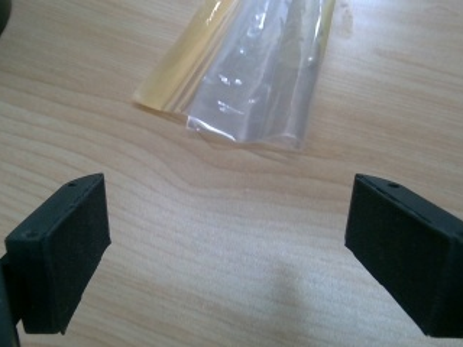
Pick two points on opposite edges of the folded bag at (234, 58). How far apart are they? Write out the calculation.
Physical size ≈ 9.1 cm
Endpoints: (174, 43), (318, 79)
Apparent size = √((318 − 174)² + (79 − 43)²) = 148 px
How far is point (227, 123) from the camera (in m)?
0.165
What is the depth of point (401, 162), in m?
0.157
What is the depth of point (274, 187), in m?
0.152
